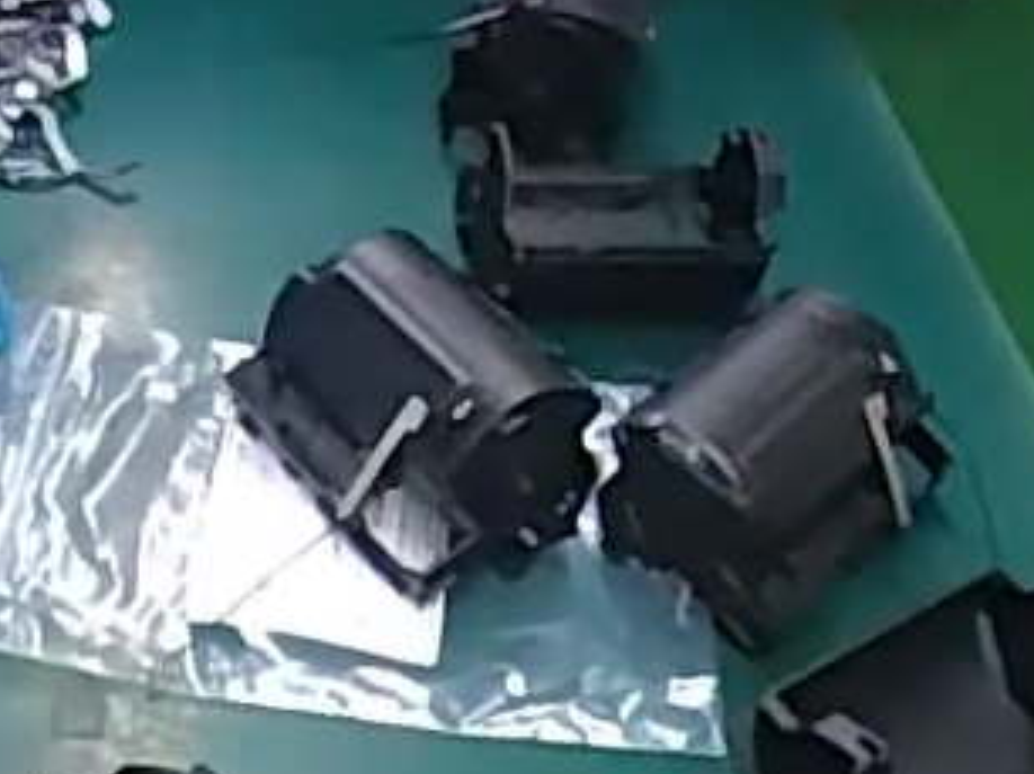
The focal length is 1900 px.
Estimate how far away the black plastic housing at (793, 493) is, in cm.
39.4
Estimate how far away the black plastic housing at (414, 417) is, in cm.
39.1
